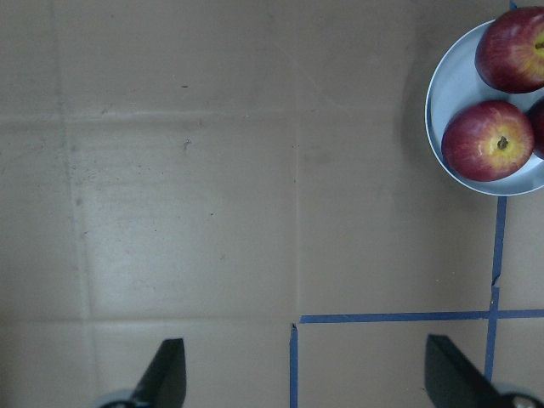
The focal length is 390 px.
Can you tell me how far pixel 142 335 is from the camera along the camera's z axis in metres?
0.47

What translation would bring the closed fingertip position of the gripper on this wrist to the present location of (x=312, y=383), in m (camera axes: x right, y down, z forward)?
(0.036, 0.160, 0.320)

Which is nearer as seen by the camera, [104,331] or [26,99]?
[26,99]

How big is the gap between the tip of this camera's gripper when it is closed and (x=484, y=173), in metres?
0.30

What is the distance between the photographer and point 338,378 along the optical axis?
480 millimetres

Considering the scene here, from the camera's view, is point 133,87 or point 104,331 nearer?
point 133,87

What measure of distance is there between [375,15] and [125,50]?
26.4 centimetres

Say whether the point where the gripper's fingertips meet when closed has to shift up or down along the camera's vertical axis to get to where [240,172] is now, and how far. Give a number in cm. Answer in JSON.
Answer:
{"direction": "up", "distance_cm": 9.4}

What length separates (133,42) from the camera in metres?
0.41

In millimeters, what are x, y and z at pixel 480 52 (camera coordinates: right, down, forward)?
(204, -150, 386)

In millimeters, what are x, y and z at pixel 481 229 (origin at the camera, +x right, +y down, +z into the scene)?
(238, 27, 450)

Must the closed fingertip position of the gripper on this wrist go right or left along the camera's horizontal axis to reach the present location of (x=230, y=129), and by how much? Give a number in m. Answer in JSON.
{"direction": "left", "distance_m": 0.058}

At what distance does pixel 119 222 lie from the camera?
1.460 ft

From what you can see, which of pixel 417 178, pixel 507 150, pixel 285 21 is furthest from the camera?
pixel 417 178

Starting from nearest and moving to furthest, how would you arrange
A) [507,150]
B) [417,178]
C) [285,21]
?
[507,150] → [285,21] → [417,178]

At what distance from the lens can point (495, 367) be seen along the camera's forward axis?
18.91 inches

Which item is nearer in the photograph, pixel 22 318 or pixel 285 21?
pixel 285 21

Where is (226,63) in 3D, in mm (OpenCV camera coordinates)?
(-49, -150, 418)

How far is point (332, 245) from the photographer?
0.45 meters

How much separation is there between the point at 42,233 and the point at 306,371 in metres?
0.35

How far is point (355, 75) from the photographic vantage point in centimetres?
42.1

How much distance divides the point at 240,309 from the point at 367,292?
15.1 centimetres

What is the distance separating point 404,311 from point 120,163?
1.204 ft

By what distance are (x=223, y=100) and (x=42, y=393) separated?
41.5cm

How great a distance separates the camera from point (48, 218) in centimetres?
44.3

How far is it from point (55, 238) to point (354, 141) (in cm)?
35.3

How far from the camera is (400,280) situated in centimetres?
46.0
